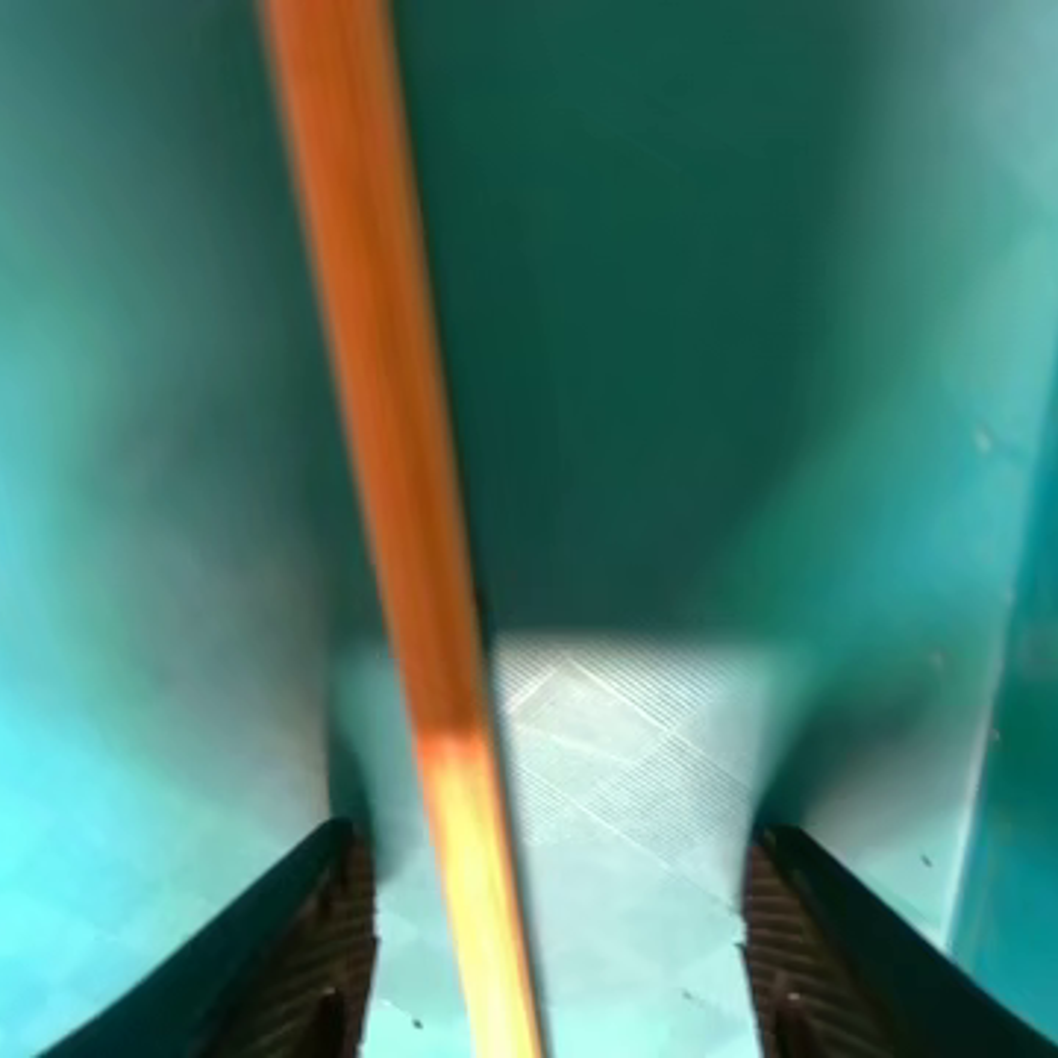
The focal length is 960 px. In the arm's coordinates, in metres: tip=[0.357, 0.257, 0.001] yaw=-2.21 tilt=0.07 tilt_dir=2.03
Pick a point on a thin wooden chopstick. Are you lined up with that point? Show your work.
Thin wooden chopstick: at (339, 60)
Going straight down, the gripper lands at: (554, 859)
Gap right in the image ≈ -0.014 m
Gap up in the image ≈ 0.073 m
Image right, in the arm's axes = (cos(yaw), sin(yaw)) = (cos(-2.21), sin(-2.21)) = (-0.597, -0.803)
Image up, in the arm's axes = (-sin(yaw), cos(yaw)) = (0.803, -0.597)
Move = gap right × image right + gap up × image up = -0.014 × (-0.597, -0.803) + 0.073 × (0.803, -0.597) = (0.067, -0.032) m
New position = tip + move = (0.357, 0.257) + (0.067, -0.032) = (0.424, 0.225) m
Length of the move = √(0.067² + (-0.032)²) = 0.074 m
Lined up (within 0.02 m)? 0.074 ≥ 0.02, so no
